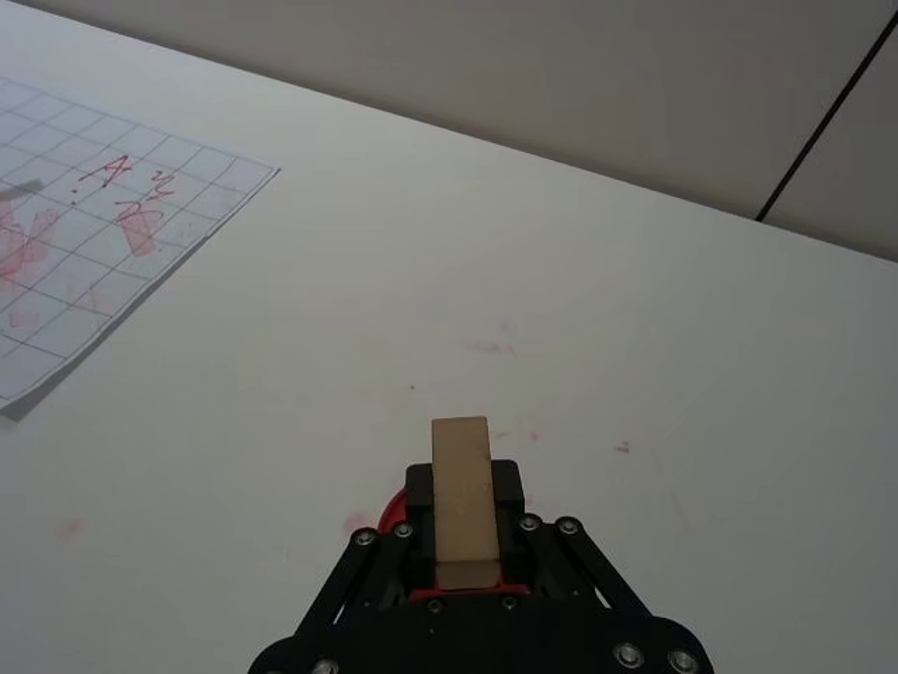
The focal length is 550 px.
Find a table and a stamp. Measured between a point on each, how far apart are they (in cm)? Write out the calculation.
Table: pixel (590, 323), depth ≈ 30.9 cm
Stamp: pixel (462, 497), depth ≈ 15.3 cm
Difference across the image ≈ 9.1 cm
Depth difference = 30.9 − 15.3 = 15.6 cm
Distance = √(difference across the image² + depth difference²) = √(9.1² + 15.6²) = 18.1 cm
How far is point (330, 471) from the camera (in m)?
0.239
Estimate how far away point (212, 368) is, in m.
0.261
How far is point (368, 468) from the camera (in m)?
0.242
